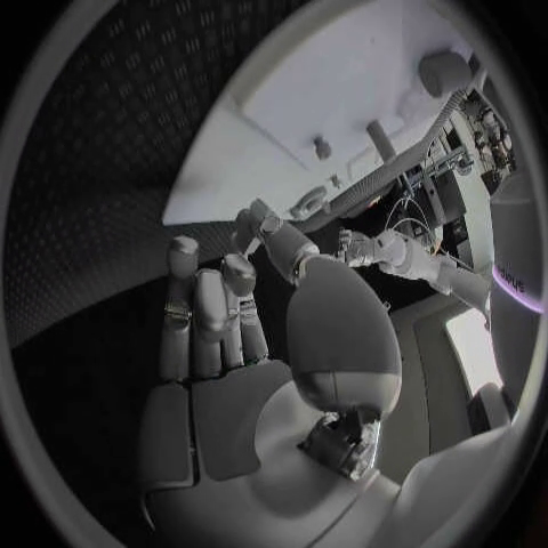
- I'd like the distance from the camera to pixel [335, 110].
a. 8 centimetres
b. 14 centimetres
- a
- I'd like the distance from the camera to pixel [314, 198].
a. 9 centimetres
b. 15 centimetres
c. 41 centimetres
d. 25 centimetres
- d
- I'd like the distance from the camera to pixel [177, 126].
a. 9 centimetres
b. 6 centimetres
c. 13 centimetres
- b
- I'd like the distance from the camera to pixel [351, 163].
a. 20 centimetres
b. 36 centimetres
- a
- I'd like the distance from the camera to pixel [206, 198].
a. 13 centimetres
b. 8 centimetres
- a
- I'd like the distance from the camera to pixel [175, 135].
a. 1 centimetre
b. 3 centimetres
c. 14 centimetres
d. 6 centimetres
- d
